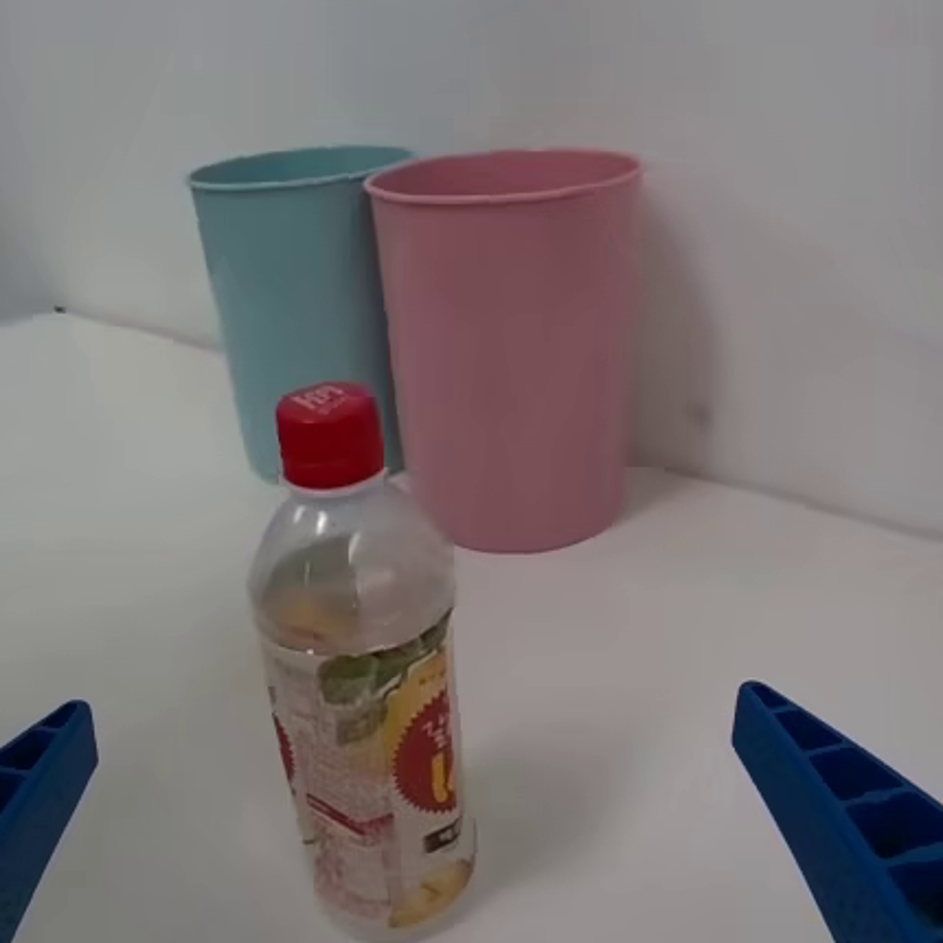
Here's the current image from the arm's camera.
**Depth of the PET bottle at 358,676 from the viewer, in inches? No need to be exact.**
Its depth is about 10 in.

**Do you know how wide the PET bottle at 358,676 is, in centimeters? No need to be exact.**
Looks like 6 cm.

